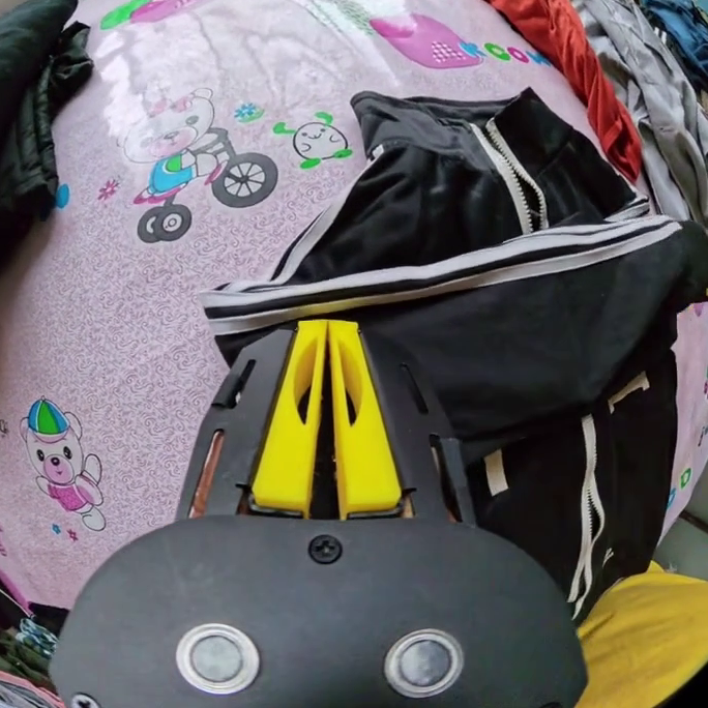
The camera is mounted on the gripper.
Pixel (377,74) lies at roughly 9 inches from the camera.
From where the picture was taken, pixel (257,202) is about 8 inches away.
A string stretched from pixel (407,214) to pixel (325,97) would measure 7 inches.
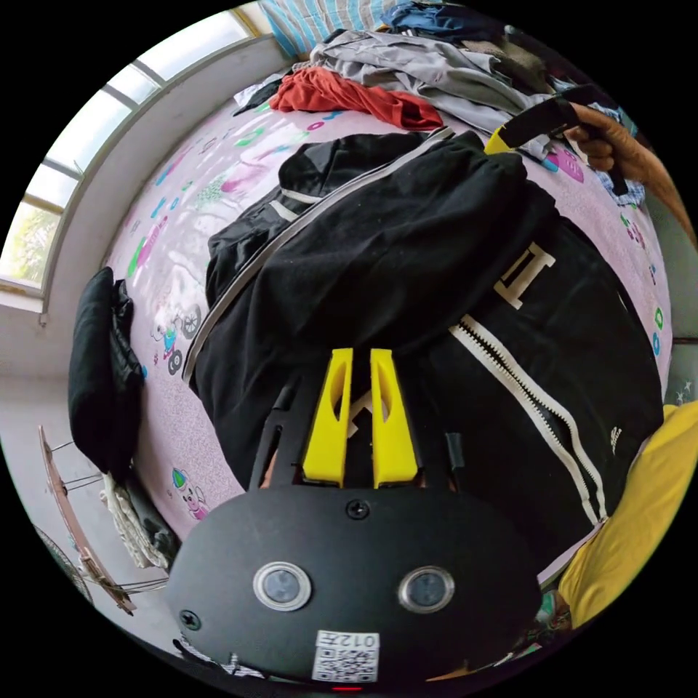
Pixel (453,301) lies at roughly 6 inches from the camera.
From where the picture was taken, pixel (342,218) is about 6 inches away.
A string stretched from pixel (374,267) to pixel (300,227) would measure 4 inches.
